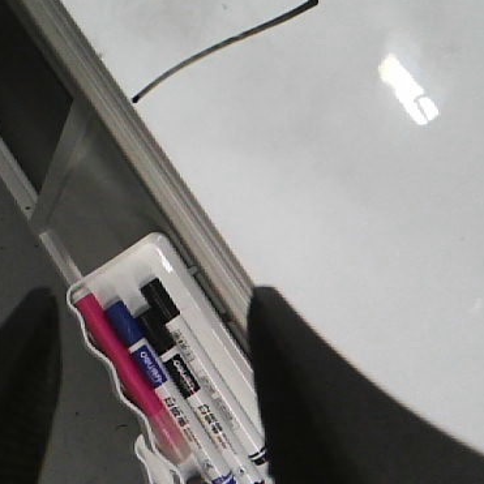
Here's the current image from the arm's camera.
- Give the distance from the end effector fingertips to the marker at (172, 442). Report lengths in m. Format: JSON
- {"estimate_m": 0.356}
